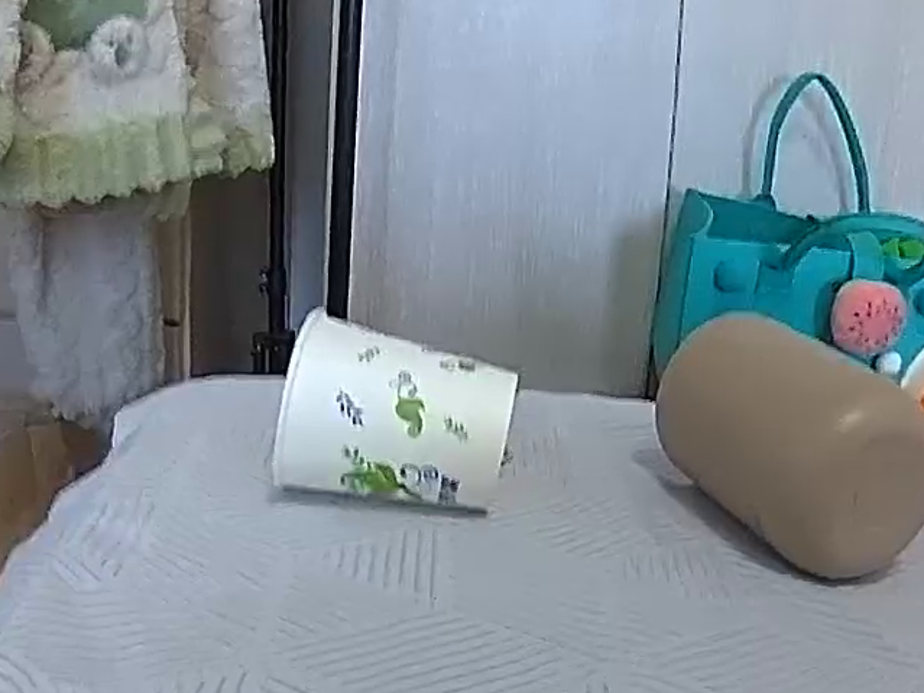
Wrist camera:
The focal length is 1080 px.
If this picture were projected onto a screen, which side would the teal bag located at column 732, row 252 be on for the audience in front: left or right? right
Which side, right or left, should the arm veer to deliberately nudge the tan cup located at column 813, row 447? right
